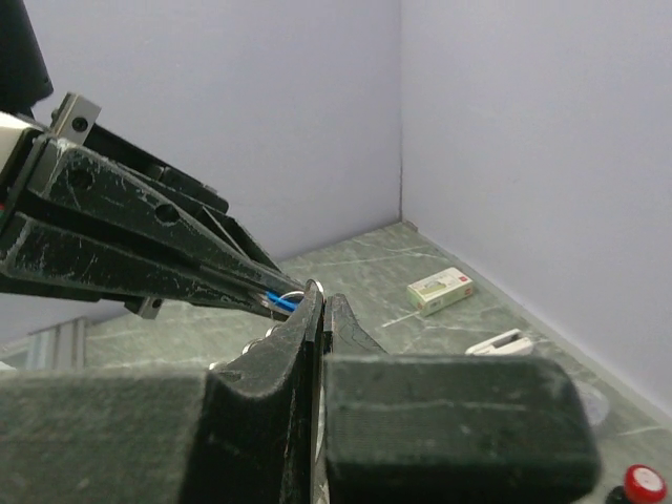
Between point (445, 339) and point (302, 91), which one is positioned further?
point (302, 91)

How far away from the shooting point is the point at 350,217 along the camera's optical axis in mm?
974

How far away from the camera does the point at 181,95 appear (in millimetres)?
680

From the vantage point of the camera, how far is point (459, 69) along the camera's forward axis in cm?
70.8

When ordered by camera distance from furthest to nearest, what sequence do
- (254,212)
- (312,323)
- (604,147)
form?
(254,212) > (604,147) > (312,323)

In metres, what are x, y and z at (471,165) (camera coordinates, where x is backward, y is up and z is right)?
(-0.763, 0.155, 0.237)

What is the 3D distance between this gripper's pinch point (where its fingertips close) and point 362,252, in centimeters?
77.0

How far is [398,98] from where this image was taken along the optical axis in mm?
878

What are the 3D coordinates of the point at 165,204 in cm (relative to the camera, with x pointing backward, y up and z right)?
(-16.7, 1.8, -7.2)

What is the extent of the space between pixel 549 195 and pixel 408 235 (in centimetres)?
36.9

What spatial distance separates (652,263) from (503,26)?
0.391m

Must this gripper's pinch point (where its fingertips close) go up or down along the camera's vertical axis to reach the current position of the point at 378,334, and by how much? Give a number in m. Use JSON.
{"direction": "down", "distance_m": 0.130}

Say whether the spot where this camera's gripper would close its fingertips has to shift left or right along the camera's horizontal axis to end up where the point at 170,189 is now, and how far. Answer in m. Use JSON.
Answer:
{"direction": "left", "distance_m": 0.076}

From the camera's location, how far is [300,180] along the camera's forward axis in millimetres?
863

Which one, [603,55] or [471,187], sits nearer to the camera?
[603,55]

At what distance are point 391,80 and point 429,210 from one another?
0.951ft

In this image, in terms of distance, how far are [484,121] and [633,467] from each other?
527mm

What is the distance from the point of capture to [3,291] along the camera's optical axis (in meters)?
0.156

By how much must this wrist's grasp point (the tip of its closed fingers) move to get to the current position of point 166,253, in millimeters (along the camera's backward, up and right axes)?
(-27, 15, -73)

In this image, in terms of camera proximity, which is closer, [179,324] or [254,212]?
[179,324]

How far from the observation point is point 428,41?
0.749m

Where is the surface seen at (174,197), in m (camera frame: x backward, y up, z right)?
(-0.190, 0.024, -0.078)

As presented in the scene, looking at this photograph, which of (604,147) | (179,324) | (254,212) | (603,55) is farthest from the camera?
(254,212)

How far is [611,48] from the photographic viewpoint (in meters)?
0.485

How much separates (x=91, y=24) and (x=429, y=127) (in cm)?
59.3

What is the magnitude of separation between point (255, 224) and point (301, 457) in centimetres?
82.1

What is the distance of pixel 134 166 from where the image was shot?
0.629 feet
